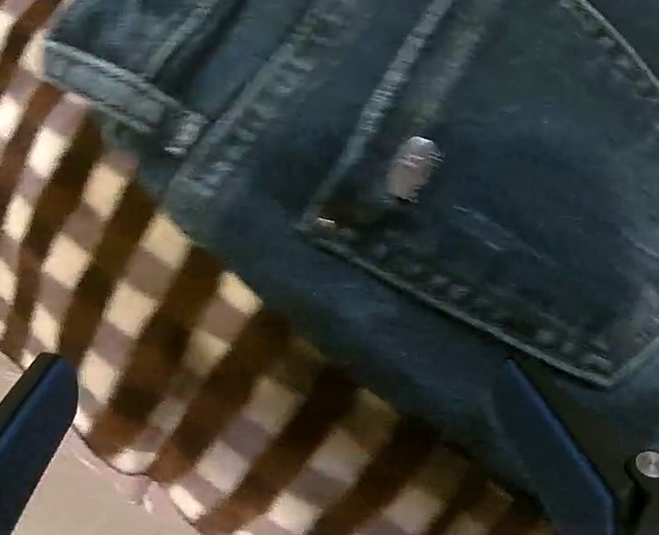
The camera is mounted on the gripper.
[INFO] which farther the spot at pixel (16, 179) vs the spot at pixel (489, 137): spot at pixel (16, 179)
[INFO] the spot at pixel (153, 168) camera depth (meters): 0.12
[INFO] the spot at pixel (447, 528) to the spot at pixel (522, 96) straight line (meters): 0.14
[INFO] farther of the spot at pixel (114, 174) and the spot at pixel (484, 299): spot at pixel (114, 174)
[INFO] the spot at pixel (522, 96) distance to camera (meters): 0.12
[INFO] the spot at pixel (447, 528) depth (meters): 0.15
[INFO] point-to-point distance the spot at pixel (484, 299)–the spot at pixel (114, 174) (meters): 0.12
